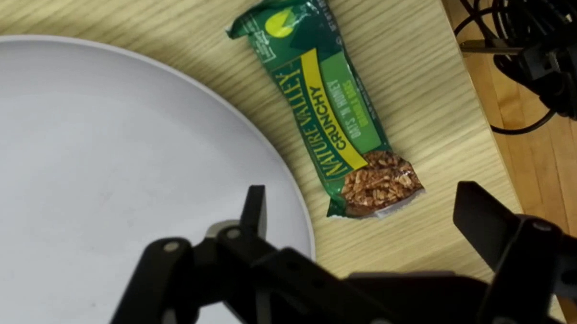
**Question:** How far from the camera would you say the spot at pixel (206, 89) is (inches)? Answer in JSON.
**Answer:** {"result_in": 6.8}

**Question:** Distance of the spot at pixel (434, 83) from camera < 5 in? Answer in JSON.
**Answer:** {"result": false}

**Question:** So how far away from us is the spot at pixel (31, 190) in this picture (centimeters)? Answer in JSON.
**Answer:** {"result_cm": 20.6}

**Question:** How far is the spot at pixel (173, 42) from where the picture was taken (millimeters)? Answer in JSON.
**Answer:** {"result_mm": 180}

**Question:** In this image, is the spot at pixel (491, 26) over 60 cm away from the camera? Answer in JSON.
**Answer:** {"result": false}

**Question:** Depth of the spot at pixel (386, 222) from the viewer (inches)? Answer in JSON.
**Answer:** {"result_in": 8.9}

